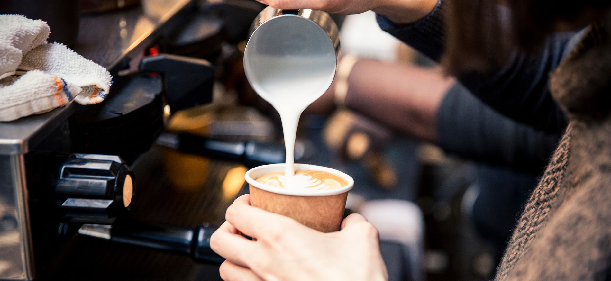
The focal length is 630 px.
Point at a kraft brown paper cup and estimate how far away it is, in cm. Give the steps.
Pixel: (300, 200)
Endpoints: (247, 181), (343, 209)
Apparent size = √((343 − 247)² + (209 − 181)²) = 100 px
True size ≈ 7.1 cm
Distance from the camera = focal length × true size ÷ apparent size = 630 × 7.1 ÷ 100 = 44.7 cm
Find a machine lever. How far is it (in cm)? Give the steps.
Pixel: (160, 238)
Endpoints: (80, 227), (223, 259)
Apparent size = √((223 − 80)² + (259 − 227)²) = 147 px
True size ≈ 11.6 cm
Distance from the camera = focal length × true size ÷ apparent size = 630 × 11.6 ÷ 147 = 49.7 cm
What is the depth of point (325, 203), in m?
0.44
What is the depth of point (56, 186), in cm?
41.1
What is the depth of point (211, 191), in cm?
68.3
